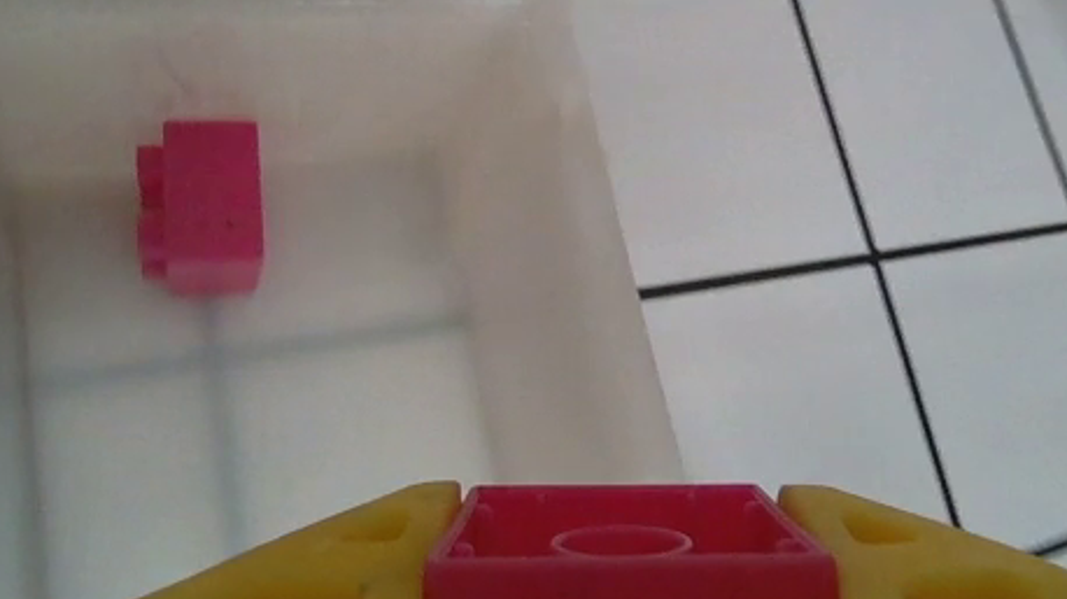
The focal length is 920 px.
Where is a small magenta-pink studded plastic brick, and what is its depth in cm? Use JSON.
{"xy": [201, 231], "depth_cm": 19.0}
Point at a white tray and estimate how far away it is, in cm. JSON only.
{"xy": [75, 434], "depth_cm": 19.6}
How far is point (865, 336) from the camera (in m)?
0.29
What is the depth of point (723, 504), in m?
0.09
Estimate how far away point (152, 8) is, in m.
0.16
